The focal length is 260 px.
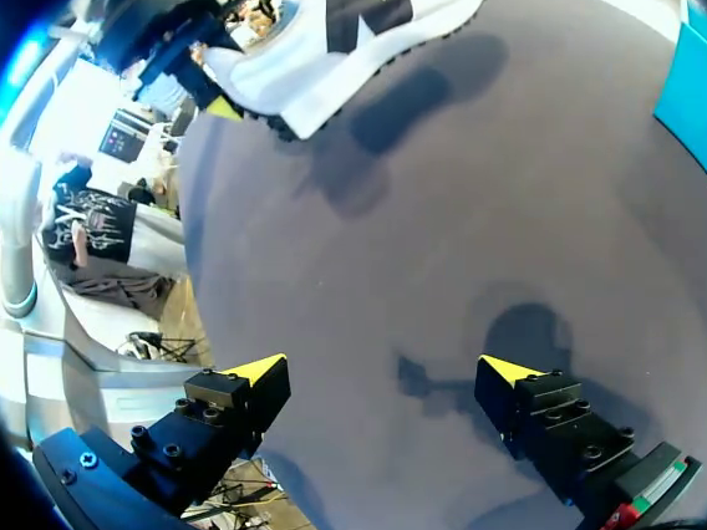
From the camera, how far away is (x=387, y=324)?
22.0 cm

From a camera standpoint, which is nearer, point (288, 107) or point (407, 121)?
point (288, 107)

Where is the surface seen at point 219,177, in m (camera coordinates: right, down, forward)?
(-0.267, -0.169, 0.447)

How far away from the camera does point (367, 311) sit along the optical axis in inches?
9.17

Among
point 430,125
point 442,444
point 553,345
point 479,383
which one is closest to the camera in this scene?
point 479,383

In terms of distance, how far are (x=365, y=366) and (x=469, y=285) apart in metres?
0.116

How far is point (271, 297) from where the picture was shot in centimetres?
30.1

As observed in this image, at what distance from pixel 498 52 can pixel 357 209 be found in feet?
0.875

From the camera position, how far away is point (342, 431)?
0.223m

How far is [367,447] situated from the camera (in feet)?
0.680

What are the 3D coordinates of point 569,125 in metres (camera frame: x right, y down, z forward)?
(0.197, -0.134, 0.156)

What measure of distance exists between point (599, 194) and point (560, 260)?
7.3 centimetres

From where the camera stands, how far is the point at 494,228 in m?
0.186

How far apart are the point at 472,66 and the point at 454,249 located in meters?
0.227

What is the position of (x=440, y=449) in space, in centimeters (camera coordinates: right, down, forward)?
(6.9, 15.9, 17.4)

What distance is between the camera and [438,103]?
23.2cm

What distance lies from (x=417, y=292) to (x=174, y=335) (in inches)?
109.90

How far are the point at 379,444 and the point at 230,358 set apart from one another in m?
0.238

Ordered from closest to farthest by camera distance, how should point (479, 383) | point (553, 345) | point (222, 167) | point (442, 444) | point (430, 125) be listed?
point (479, 383) < point (553, 345) < point (442, 444) < point (430, 125) < point (222, 167)

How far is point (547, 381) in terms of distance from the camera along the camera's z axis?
0.205 ft

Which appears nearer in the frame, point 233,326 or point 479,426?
point 479,426

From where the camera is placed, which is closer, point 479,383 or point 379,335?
point 479,383

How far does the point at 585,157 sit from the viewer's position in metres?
0.147
